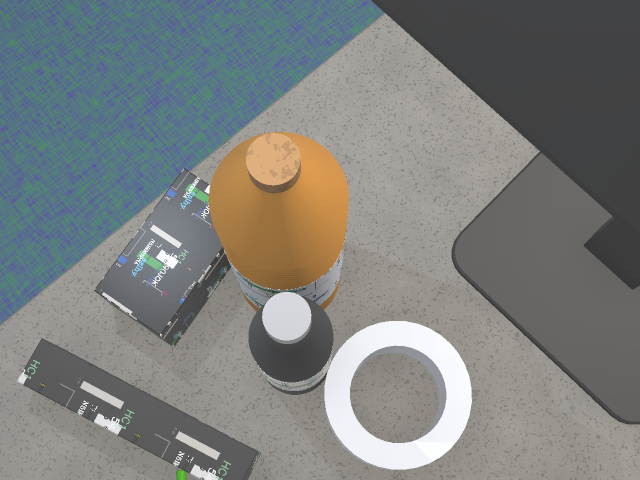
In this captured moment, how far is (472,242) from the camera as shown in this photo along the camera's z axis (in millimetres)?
833

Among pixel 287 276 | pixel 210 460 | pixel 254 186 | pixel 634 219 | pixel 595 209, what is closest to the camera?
pixel 254 186

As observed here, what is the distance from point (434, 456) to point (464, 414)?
4.0cm

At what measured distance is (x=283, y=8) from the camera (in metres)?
1.622

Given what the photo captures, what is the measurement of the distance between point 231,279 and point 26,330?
0.584ft

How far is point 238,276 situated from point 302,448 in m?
0.181

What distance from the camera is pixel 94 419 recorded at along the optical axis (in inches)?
29.90

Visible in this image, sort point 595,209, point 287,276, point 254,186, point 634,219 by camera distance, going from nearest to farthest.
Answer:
point 254,186 < point 287,276 < point 634,219 < point 595,209

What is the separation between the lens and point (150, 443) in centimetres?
75.5

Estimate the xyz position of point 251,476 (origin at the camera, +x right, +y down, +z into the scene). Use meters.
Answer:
(-0.056, 0.193, 0.797)

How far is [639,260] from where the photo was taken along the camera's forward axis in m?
0.767

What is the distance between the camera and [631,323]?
0.817m

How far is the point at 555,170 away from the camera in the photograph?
0.848 m

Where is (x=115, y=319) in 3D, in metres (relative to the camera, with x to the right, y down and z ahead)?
(-0.174, 0.067, 0.827)

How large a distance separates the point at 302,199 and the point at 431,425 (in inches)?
12.39

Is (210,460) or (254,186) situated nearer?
(254,186)

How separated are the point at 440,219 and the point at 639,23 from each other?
1.158 feet

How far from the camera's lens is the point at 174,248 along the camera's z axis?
76.5 cm

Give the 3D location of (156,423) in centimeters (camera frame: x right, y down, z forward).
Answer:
(-12.7, 14.3, 75.9)

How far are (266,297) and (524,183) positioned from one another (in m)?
0.268

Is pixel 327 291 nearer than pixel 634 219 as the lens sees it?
No

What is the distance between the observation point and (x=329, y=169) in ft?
1.954

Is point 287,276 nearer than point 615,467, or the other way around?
point 287,276
